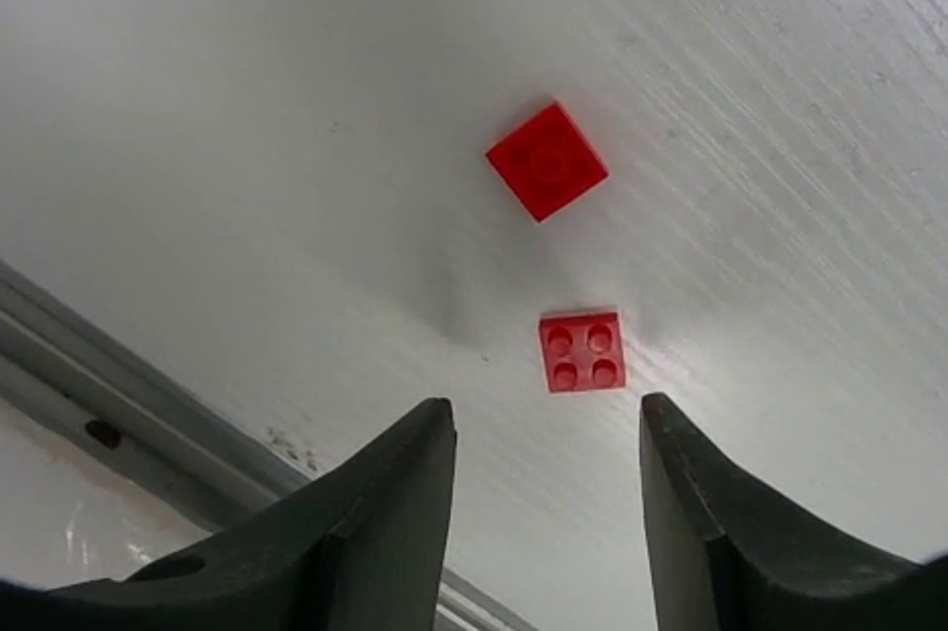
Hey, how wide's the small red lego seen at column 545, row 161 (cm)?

1.6

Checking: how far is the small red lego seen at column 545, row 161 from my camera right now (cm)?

14.4

